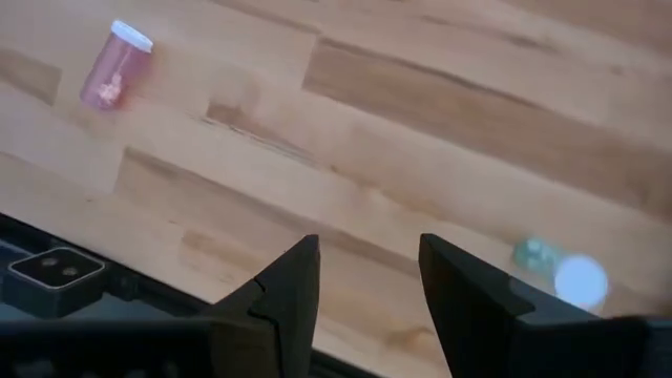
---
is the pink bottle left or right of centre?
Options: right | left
left

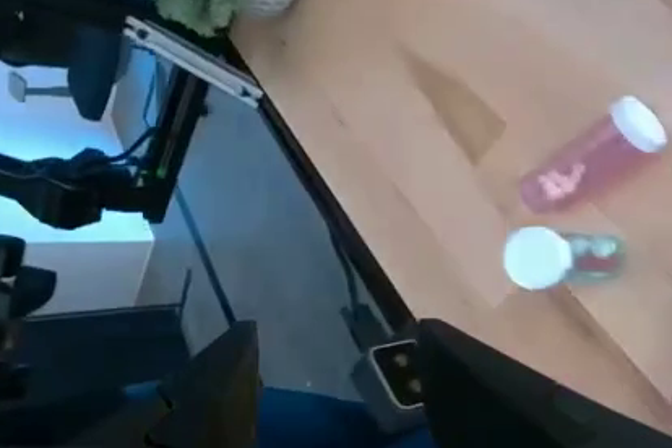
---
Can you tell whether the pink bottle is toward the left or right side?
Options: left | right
right

